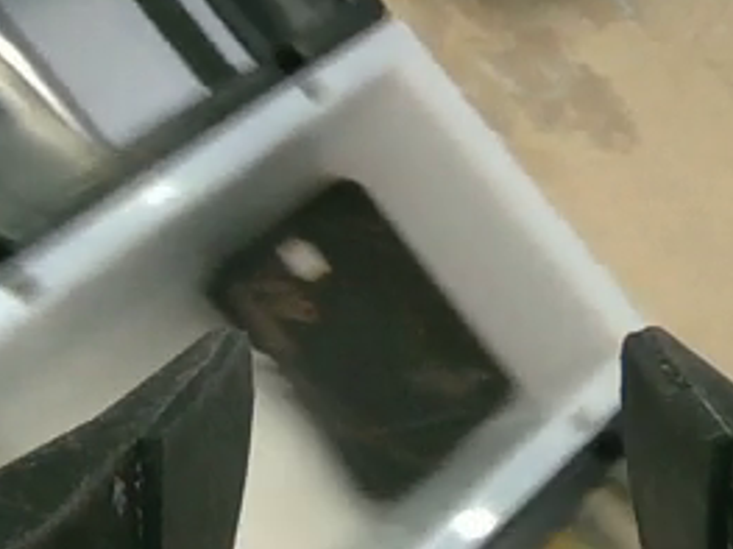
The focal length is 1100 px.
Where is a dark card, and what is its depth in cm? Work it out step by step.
Location: (363, 338)
Edge pixels: (276, 227), (448, 453)
Apparent size = √((448 - 276)² + (453 - 227)²) = 284 px
True size ≈ 8.6 cm
Distance from the camera = focal length · true size / apparent size = 1100 · 8.6 / 284 = 33.3 cm
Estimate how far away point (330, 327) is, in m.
0.331
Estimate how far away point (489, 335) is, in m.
0.341
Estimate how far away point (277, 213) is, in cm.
32.9
